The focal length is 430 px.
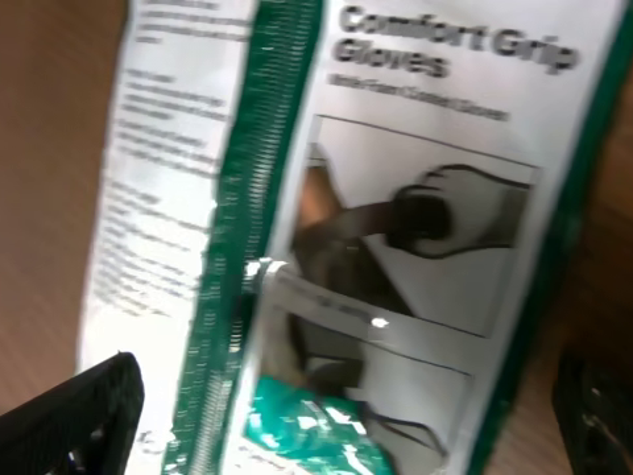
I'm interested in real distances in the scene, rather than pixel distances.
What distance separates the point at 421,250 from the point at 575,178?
0.119 ft

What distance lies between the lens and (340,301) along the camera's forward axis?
10.6cm

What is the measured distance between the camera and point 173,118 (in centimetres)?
12.7

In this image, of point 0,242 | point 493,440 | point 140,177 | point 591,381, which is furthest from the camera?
point 0,242

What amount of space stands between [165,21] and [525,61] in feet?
0.336

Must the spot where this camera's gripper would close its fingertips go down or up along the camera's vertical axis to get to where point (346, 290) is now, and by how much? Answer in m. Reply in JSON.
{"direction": "up", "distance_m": 0.021}

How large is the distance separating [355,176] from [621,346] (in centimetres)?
6.9

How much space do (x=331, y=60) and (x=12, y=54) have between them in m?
0.142

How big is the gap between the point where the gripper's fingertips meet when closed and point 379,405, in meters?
0.015

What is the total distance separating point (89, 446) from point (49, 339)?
109 millimetres

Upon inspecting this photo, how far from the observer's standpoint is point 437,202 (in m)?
0.096

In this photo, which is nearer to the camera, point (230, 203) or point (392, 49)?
point (392, 49)

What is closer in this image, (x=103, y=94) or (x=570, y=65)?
(x=570, y=65)

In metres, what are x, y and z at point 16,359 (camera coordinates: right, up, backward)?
(-0.124, -0.051, -0.184)

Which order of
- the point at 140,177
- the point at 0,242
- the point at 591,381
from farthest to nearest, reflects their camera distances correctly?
1. the point at 0,242
2. the point at 140,177
3. the point at 591,381

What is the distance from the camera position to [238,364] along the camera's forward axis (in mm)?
119

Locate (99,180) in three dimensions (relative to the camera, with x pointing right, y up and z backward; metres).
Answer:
(-0.076, 0.020, -0.155)

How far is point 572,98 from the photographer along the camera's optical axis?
86 mm

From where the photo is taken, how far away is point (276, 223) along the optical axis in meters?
0.112

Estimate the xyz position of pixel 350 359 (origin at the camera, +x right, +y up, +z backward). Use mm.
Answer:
(9, -30, -106)

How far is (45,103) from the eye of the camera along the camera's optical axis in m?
0.165

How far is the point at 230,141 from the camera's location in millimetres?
117

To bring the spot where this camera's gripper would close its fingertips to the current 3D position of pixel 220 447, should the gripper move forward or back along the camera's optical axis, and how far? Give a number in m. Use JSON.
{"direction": "forward", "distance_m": 0.029}

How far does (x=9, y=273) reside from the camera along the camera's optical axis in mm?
182

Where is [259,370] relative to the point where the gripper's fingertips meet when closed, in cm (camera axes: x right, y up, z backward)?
(-2.1, -0.1, -2.1)

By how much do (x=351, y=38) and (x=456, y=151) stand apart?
37mm
